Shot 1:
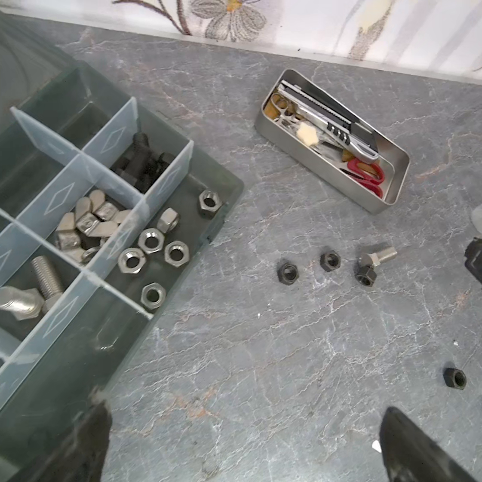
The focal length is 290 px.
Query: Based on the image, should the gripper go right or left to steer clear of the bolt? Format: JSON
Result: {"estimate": "left"}
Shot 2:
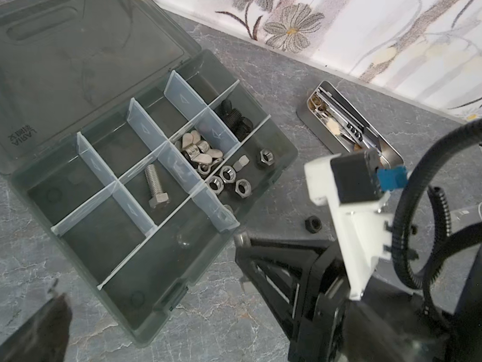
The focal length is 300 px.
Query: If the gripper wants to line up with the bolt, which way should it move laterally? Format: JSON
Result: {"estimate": "left"}
